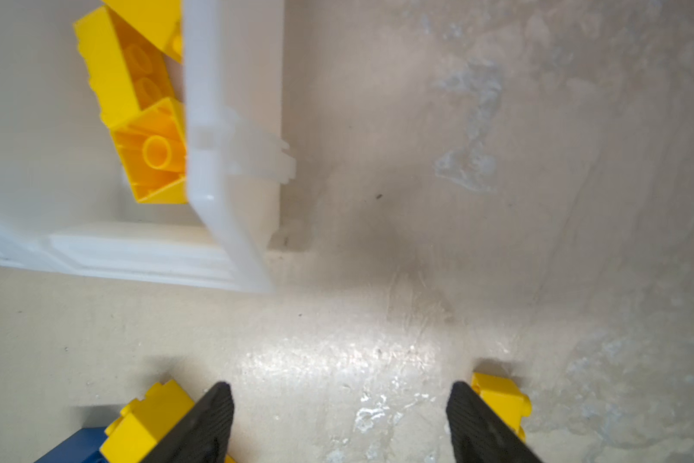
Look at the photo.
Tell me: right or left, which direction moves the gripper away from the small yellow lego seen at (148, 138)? right
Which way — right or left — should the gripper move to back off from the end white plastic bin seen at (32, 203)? right
